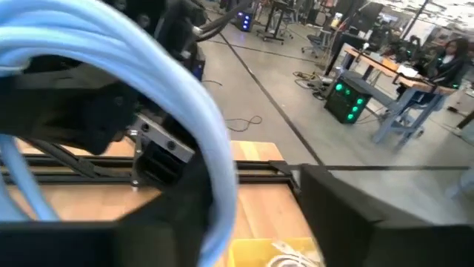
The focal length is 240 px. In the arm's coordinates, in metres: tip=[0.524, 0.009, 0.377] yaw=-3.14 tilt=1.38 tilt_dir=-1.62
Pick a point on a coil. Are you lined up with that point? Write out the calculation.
Coil: pixel (211, 148)
Where the gripper would land if it went straight down: below the picture
Error right in the picture ≈ -0.024 m
Error up in the picture ≈ -0.015 m (measured parallel to the ground, though from here the point appears above the landing spot)
Picture right, in the arm's axes = (cos(yaw), sin(yaw)) = (cos(-3.14), sin(-3.14)) = (-1.000, -0.002)
Picture up, in the arm's axes = (-sin(yaw), cos(yaw)) = (0.002, -1.000)
Move = error right × picture right + error up × picture up = -0.024 × (-1.000, -0.002) + (-0.015) × (0.002, -1.000) = (0.024, 0.015) m
Target = tip + move = (0.524, 0.009) + (0.024, 0.015) = (0.548, 0.024) m
Distance to move = √(0.024² + 0.015²) = 0.028 m
Lined up (within 0.02 m)? 0.028 ≥ 0.02, so no
